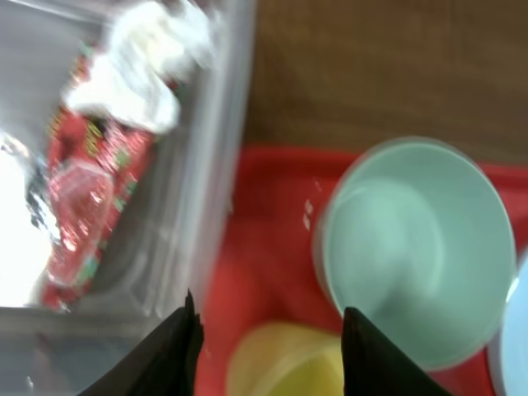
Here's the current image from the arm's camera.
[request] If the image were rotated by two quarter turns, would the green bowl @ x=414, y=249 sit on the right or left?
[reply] Left
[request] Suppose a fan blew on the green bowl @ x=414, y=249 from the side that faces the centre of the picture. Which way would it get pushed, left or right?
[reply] Right
